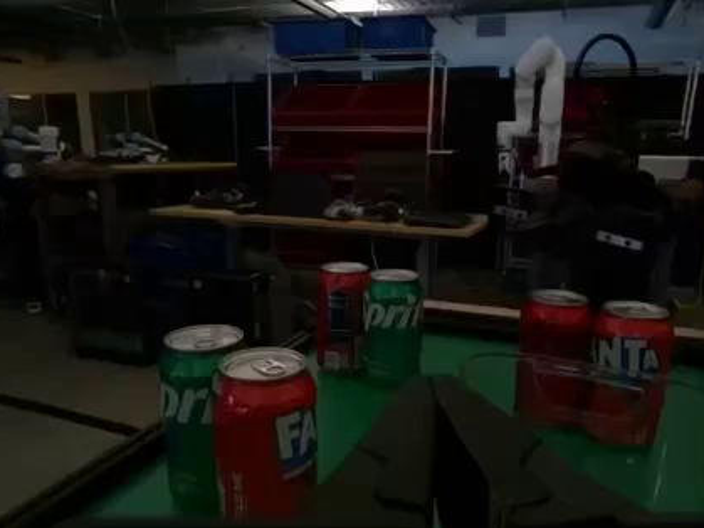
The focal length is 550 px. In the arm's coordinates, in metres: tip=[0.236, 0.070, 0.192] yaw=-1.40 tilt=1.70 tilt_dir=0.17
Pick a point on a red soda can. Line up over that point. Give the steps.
Red soda can: at (556, 313)
Going straight down, the gripper lands: below the picture
Error right in the picture: about 0.154 m
Error up in the picture: about 0.374 m
Picture right, in the arm's axes = (cos(yaw), sin(yaw)) = (cos(-1.40), sin(-1.40)) = (0.170, -0.985)
Picture up, in the arm's axes = (-sin(yaw), cos(yaw)) = (0.985, 0.170)
Move = error right * picture right + error up * picture up = 0.154 * (0.170, -0.985) + 0.374 * (0.985, 0.170) = (0.395, -0.088) m
Target = tip + move = (0.236, 0.070) + (0.395, -0.088) = (0.631, -0.018) m
Distance to move = sqrt(0.395^2 + (-0.088)^2) = 0.405 m
Lined up to begin with (within 0.02 m)? 0.405 >= 0.02, so no
